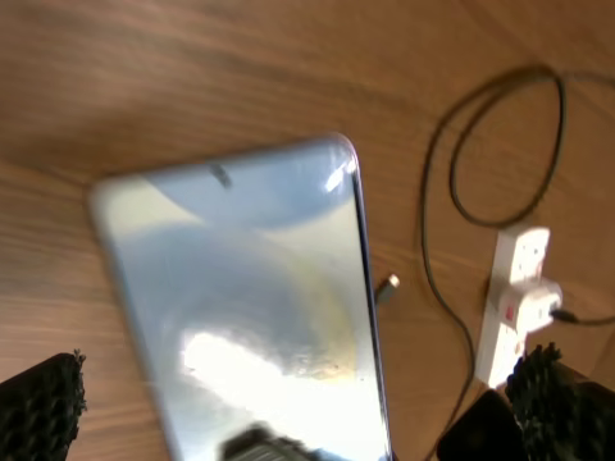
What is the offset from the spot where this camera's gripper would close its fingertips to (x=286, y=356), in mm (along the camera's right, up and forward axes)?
(-14, -79, 275)

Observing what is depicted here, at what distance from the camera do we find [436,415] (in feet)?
1.74

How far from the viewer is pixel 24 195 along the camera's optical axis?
0.23m

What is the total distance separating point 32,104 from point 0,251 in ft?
0.28

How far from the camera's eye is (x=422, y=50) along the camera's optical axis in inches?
13.18

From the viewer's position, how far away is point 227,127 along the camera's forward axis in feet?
0.90

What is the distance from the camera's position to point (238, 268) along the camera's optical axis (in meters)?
0.32

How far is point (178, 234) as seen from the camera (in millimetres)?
283

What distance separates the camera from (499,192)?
1.459ft

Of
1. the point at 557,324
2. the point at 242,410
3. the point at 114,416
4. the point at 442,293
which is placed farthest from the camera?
the point at 557,324

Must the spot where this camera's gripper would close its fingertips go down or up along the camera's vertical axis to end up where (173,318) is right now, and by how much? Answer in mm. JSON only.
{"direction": "down", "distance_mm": 31}

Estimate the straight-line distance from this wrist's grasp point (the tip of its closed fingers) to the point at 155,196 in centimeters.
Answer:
20.3

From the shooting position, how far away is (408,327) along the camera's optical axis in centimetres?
44.3

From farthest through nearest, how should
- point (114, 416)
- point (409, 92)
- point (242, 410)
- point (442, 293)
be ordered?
point (442, 293) → point (242, 410) → point (409, 92) → point (114, 416)

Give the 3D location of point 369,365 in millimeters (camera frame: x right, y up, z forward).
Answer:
(64, -140, 432)

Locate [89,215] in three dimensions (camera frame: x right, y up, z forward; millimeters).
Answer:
(-135, 9, 249)

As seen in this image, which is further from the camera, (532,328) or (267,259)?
(532,328)

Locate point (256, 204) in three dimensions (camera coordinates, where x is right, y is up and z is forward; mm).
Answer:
(-37, 19, 305)

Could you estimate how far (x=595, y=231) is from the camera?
0.58 metres

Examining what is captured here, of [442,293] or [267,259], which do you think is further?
[442,293]

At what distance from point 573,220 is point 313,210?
0.39 metres

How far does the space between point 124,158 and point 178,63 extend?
0.217ft

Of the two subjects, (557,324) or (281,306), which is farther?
(557,324)

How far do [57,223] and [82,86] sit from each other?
3.22 inches

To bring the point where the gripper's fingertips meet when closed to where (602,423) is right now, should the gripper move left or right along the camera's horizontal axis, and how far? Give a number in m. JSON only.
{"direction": "right", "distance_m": 0.054}

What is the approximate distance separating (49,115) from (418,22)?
0.880 ft

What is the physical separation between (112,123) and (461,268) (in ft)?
1.21
